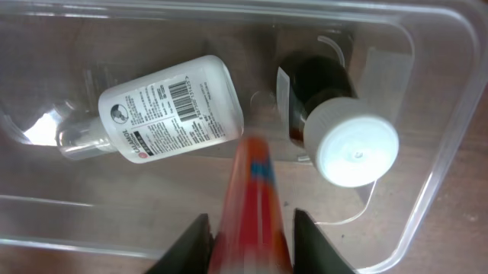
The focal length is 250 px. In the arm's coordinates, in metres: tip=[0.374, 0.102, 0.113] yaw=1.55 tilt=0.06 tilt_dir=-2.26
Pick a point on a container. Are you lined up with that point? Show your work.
Container: at (102, 205)
Where the gripper would land: (249, 122)
Offset right in the picture ≈ -0.150 m
Offset up in the picture ≈ -0.095 m
Picture right, in the arm's axes = (cos(yaw), sin(yaw)) = (cos(1.55), sin(1.55)) = (0.021, 1.000)
Picture up, in the arm's axes = (-sin(yaw), cos(yaw)) = (-1.000, 0.021)
Move = offset right · picture right + offset up · picture up = -0.150 · (0.021, 1.000) + (-0.095) · (-1.000, 0.021) = (0.092, -0.152) m
Goal = tip + move = (0.374, 0.102) + (0.092, -0.152) = (0.466, -0.050) m
Distance to move = √(0.092² + (-0.152)²) = 0.178 m
Lined up (within 0.02 m)? 0.178 ≥ 0.02, so no
